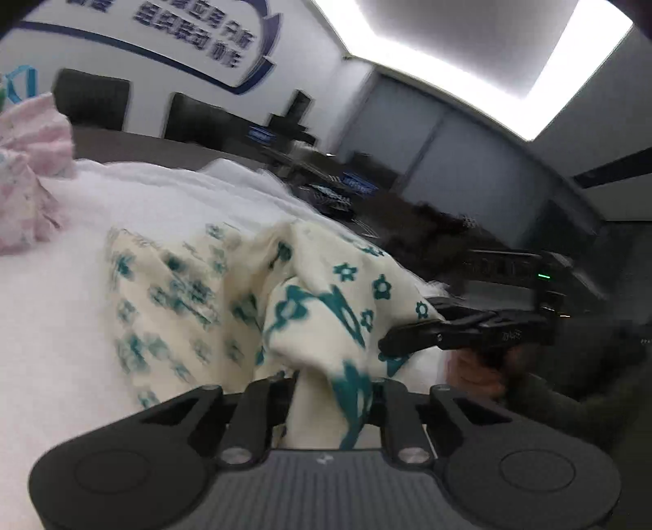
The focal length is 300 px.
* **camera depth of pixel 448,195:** 3.60 meters
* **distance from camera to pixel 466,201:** 3.54 meters
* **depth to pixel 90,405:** 0.12 meters
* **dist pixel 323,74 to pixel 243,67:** 1.39 meters
